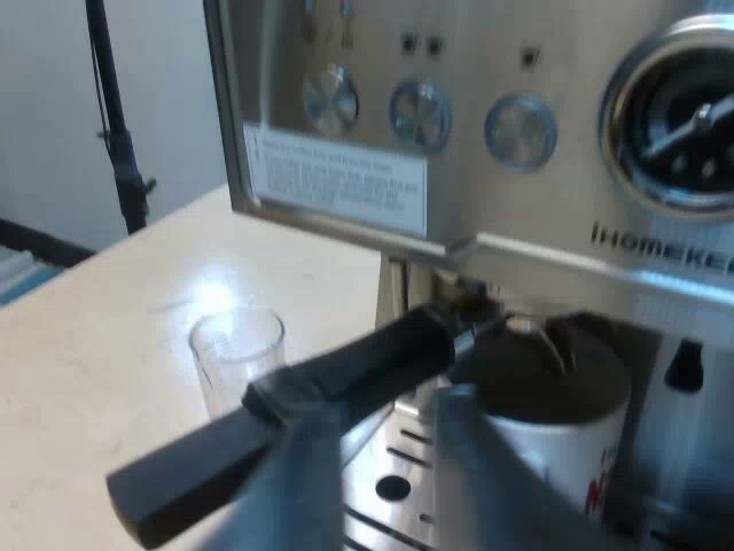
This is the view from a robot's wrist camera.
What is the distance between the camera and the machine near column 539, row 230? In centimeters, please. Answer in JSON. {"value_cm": 19.9}
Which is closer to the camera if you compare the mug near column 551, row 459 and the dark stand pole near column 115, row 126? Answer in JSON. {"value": "mug"}
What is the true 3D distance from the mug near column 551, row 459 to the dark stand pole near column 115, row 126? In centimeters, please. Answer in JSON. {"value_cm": 108.5}
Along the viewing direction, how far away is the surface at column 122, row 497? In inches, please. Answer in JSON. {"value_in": 7.5}
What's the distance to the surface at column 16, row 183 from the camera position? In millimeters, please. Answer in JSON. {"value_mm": 2012}
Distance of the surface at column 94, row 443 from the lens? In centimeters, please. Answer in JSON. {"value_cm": 47.7}
